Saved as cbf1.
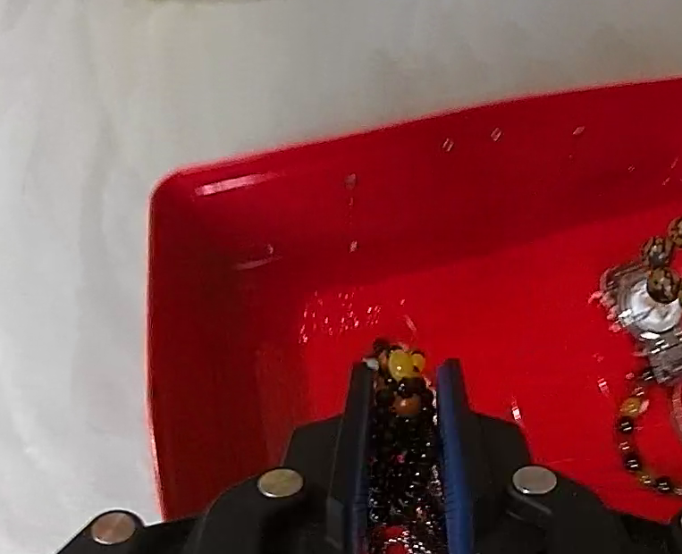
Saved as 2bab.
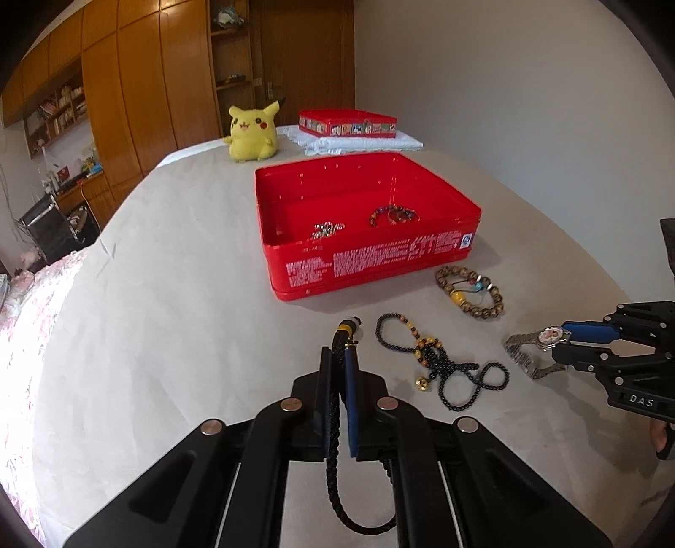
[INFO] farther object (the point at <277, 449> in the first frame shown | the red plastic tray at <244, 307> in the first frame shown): the red plastic tray at <244, 307> in the first frame shown
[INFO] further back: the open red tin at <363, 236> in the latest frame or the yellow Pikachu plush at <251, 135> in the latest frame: the yellow Pikachu plush
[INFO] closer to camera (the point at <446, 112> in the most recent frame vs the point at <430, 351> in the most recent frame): the point at <430, 351> in the most recent frame
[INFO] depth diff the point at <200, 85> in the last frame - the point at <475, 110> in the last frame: 11 inches
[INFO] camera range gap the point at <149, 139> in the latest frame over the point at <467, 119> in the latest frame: 12 inches
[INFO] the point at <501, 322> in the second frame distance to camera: 9 inches
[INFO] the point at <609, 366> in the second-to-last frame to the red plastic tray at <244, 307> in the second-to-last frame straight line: 6 inches
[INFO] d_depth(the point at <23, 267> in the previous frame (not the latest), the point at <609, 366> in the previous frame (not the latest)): 2 inches
